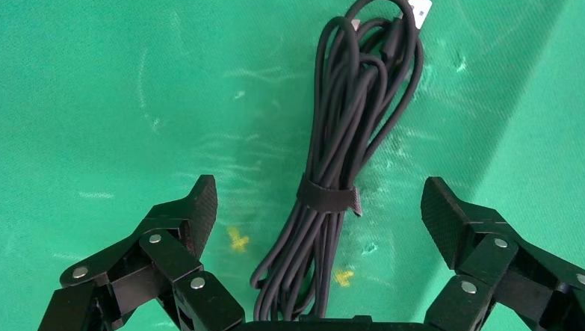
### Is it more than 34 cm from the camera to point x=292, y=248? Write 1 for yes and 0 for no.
0

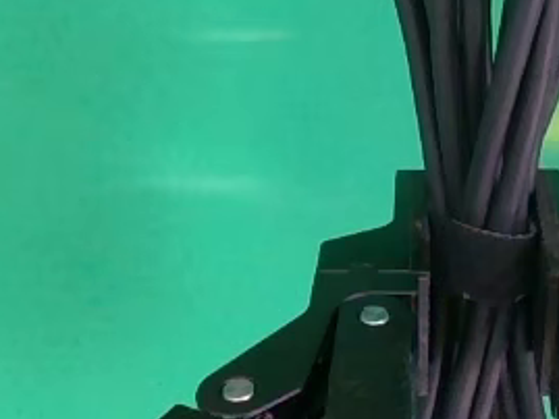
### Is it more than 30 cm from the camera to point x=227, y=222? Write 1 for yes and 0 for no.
0

